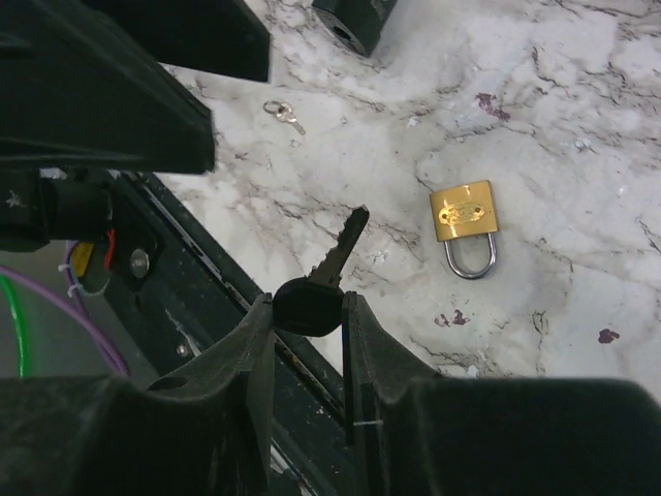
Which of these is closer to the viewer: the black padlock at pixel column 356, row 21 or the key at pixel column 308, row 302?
Between the black padlock at pixel column 356, row 21 and the key at pixel column 308, row 302, the one more in the foreground is the key.
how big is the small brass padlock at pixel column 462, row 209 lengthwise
Physically, the small brass padlock at pixel column 462, row 209 is about 2.3 inches in length.
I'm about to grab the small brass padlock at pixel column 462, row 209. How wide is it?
The width across the small brass padlock at pixel column 462, row 209 works out to 1.4 inches.
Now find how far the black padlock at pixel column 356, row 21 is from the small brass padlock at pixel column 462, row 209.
The straight-line distance between the small brass padlock at pixel column 462, row 209 and the black padlock at pixel column 356, row 21 is 5.3 inches.
